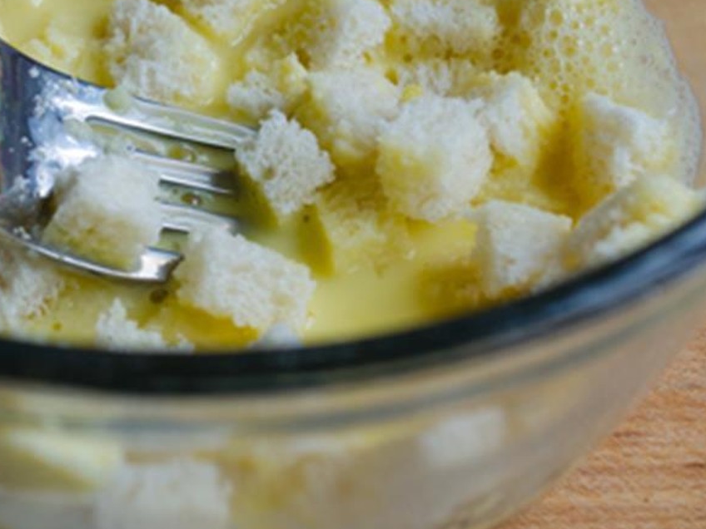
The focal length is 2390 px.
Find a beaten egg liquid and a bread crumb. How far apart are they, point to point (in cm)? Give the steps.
Beaten egg liquid: at (343, 234), depth ~ 31.4 cm
Bread crumb: at (242, 282), depth ~ 29.8 cm
Difference across the image ~ 1.5 cm
Depth difference = 31.4 - 29.8 = 1.6 cm
Straight-line distance = sqrt(difference across the image**2 + depth difference**2) = sqrt(1.5**2 + 1.6**2) = 2.2 cm
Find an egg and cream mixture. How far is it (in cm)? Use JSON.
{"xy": [271, 27], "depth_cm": 35.2}
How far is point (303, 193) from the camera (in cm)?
31.5
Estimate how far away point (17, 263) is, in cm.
30.6
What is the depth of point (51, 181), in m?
0.32
